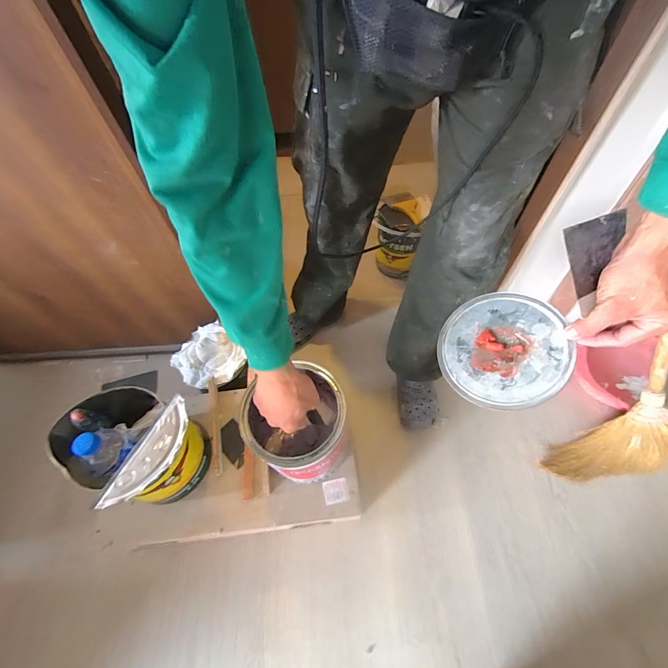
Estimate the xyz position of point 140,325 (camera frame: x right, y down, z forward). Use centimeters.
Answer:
(-55.0, -2.4, 92.9)

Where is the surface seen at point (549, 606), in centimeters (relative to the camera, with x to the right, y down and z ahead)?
(44.7, 56.5, 68.0)

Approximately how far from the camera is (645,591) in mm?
707

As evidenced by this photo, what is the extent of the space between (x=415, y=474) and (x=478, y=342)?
521 millimetres

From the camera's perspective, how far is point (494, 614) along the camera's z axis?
68.0 centimetres

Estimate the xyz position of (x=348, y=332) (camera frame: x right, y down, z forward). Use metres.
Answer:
(0.045, -0.006, 1.012)

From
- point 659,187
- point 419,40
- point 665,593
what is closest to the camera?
point 659,187

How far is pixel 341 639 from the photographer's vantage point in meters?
0.660

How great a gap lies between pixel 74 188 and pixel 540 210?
831 mm

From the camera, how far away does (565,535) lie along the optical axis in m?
0.752

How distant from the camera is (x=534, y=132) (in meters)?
0.429

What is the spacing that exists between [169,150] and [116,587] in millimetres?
901

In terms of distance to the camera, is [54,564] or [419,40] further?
[54,564]

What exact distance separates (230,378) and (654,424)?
1030mm

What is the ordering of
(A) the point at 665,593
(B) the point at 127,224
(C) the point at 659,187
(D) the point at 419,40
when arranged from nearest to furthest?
(C) the point at 659,187, (D) the point at 419,40, (B) the point at 127,224, (A) the point at 665,593

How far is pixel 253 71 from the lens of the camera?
26.2 centimetres

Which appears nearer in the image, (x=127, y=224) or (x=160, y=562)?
(x=127, y=224)

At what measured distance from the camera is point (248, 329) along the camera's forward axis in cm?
35.8

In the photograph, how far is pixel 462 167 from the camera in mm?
498

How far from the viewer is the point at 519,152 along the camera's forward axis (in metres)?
0.452

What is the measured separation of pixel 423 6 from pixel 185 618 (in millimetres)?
1081

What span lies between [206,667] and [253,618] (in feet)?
0.361

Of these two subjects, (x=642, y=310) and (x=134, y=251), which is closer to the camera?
(x=642, y=310)
